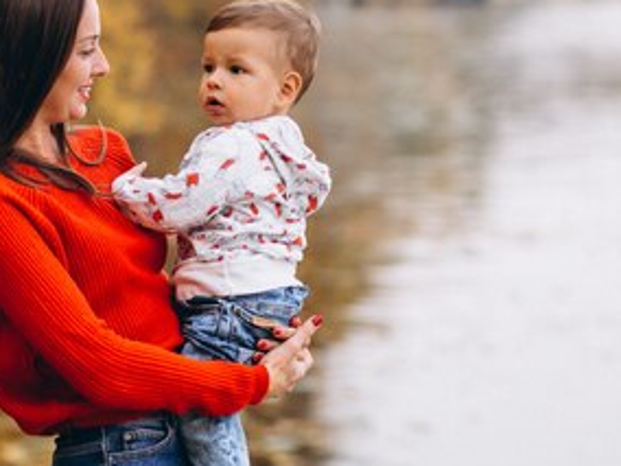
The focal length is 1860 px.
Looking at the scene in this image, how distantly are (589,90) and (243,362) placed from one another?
34.3m

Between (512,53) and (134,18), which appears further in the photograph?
(512,53)

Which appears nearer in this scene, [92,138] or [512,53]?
[92,138]

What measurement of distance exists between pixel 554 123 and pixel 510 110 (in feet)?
7.26

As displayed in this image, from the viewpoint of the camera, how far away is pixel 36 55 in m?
3.33

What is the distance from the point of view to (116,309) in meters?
3.39

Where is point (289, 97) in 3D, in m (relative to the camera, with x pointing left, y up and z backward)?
(0.04, 0.26, -3.58)

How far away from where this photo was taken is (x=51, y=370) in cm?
338

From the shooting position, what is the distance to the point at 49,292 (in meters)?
3.23

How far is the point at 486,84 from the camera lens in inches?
1505

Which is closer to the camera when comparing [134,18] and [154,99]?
[134,18]

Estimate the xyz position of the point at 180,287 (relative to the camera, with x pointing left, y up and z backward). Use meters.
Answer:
(0.25, -0.10, -3.52)

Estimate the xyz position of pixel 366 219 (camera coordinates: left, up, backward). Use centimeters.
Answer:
(-54, 13, -1809)

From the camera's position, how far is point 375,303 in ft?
45.2

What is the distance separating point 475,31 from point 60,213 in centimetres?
6157

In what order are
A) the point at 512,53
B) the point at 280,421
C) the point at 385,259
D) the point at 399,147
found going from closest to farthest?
the point at 280,421, the point at 385,259, the point at 399,147, the point at 512,53

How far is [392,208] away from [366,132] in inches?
332

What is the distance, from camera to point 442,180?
861 inches

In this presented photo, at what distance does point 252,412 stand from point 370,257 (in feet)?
18.2

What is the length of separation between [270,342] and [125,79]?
1748 centimetres

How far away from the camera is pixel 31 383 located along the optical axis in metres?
3.41

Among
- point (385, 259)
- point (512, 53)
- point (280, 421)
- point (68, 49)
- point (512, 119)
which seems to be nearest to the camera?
point (68, 49)

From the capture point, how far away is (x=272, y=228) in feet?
11.4
